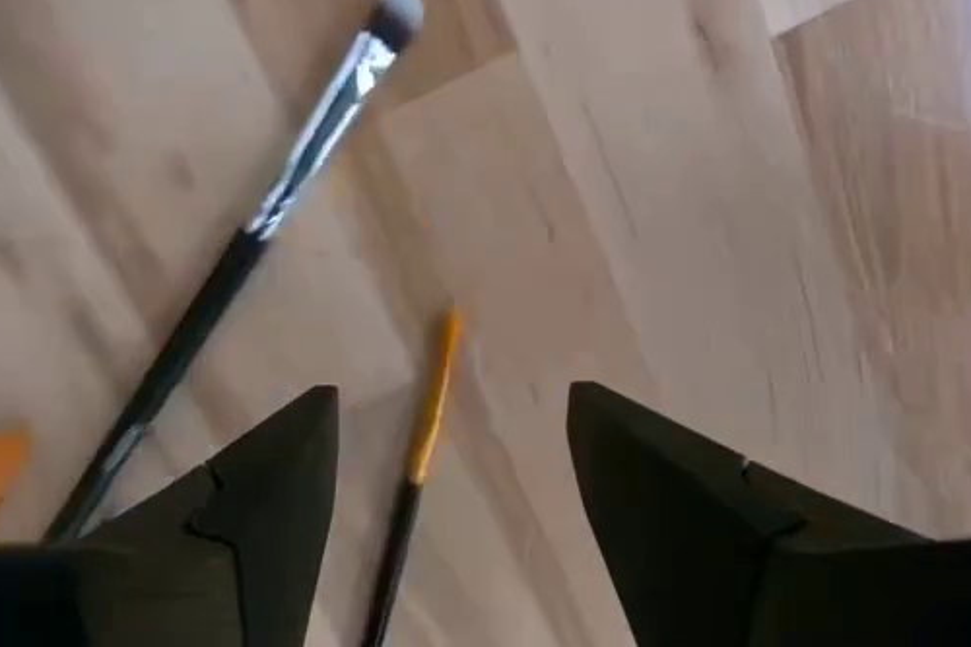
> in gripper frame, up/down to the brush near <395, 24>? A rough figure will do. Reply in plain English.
Jog 6cm up.
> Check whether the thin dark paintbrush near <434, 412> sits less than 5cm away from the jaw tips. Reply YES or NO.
YES
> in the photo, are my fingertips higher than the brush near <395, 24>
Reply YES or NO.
NO.
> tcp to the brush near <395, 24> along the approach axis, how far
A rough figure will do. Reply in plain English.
Around 3cm to go.
